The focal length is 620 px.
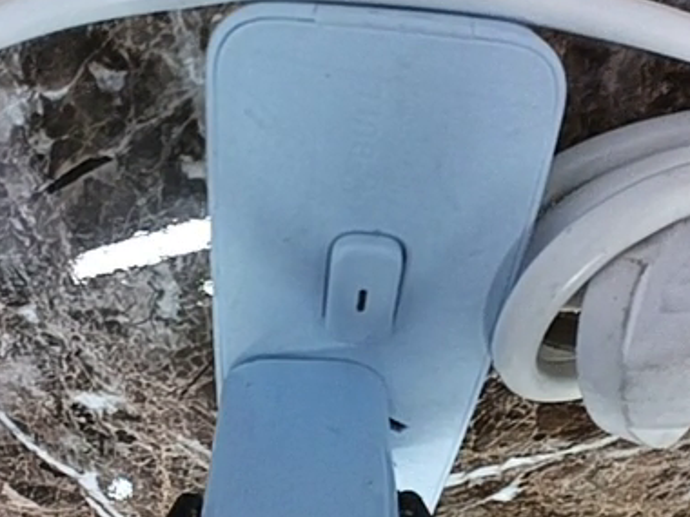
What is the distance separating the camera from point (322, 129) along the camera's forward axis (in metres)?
0.073

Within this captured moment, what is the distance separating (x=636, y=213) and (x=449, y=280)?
2.7 cm

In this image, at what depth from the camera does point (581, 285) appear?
0.083 meters

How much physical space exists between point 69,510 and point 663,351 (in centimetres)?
19.1

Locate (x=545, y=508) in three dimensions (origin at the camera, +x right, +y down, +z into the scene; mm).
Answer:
(60, 75, 170)

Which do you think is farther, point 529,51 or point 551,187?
point 551,187

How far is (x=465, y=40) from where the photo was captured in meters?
0.067

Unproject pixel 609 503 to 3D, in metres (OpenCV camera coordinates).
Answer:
(0.081, 0.075, 0.169)

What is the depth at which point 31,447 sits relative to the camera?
166 mm

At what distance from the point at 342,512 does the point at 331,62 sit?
5.5cm

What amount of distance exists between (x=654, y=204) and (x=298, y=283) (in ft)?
0.165

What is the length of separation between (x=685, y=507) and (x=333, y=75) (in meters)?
0.184

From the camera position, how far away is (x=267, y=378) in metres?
0.093

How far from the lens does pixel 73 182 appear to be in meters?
0.110

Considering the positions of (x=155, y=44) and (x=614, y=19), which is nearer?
(x=614, y=19)

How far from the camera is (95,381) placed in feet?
0.474

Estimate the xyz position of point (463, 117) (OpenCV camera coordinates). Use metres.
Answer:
(0.014, -0.017, 0.072)

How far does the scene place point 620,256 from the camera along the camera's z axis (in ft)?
0.264

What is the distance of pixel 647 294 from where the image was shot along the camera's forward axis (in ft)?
0.254

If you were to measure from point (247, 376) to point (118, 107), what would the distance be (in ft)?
0.167

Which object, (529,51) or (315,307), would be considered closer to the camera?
(529,51)
